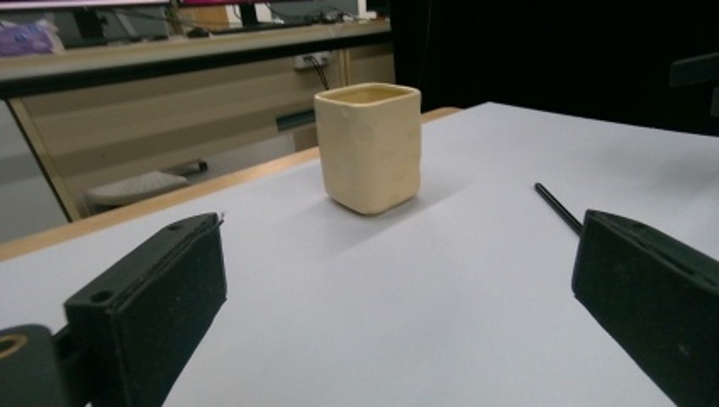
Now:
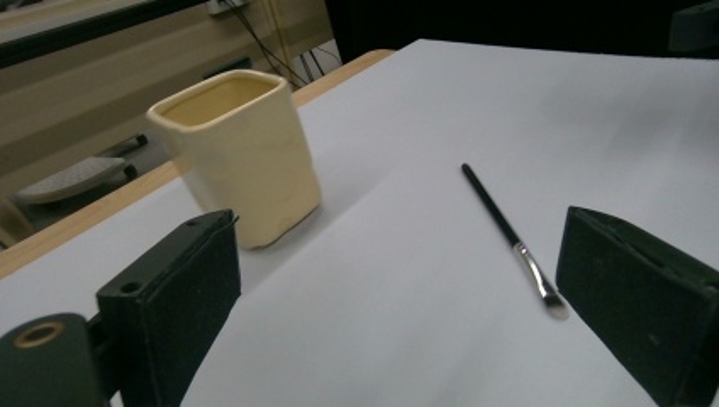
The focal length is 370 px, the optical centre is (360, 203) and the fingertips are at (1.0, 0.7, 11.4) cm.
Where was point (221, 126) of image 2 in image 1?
[378, 107]
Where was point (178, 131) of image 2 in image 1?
[347, 106]
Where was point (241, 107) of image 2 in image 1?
[392, 99]
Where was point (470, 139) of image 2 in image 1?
[539, 170]
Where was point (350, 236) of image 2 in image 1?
[443, 218]
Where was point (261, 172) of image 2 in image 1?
[390, 150]
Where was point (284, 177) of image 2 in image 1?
[402, 160]
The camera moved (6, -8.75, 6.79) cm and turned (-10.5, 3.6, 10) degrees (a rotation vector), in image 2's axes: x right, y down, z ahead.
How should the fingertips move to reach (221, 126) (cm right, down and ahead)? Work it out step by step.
Match in image 1: (378, 107)
Lens distortion: small
With the camera's turn undone = (378, 107) rotated by (10.5, -3.6, -10) degrees = (331, 31)
Disparity in x = 331 - 221 = 110 px
Pixels from centre = 331 - 360 = -29 px
Depth = (focal length × move right - pixels from centre × move ahead) / disparity = (370 × 6 - (-29) × 6.79) / 110 = (2220 - (-196.91)) / 110 = 2416.91 / 110 = 22.0 cm
Right of the camera = (x - centre x) × depth / focal length = (221 - 360) × 22.0 / 370 = -8.3 cm
Down from the camera = (y - centre y) × depth / focal length = (126 - 203) × 22.0 / 370 = -4.6 cm
Offset = (right, down, depth) - fingertips = (-8.3, -4.6, 22.0) - (1.0, 0.7, 11.4) = (-9.3, -5.3, 10.6) cm
Would closing now pinch that exact spot? no
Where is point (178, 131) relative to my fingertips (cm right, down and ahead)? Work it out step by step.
Match in image 1: (347, 106)
Lens distortion: small
With the camera's turn undone = (347, 106) rotated by (10.5, -3.6, -10) degrees = (298, 35)
Disparity in x = 298 - 178 = 120 px
Pixels from centre = 298 - 360 = -62 px
Depth = (focal length × move right - pixels from centre × move ahead) / disparity = (370 × 6 - (-62) × 6.79) / 120 = (2220 - (-420.98)) / 120 = 2640.98 / 120 = 22.0 cm
Right of the camera = (x - centre x) × depth / focal length = (178 - 360) × 22.0 / 370 = -10.8 cm
Down from the camera = (y - centre y) × depth / focal length = (131 - 203) × 22.0 / 370 = -4.3 cm
Offset = (right, down, depth) - fingertips = (-10.8, -4.3, 22.0) - (1.0, 0.7, 11.4) = (-11.8, -5.0, 10.6) cm
Would closing now pinch that exact spot? no
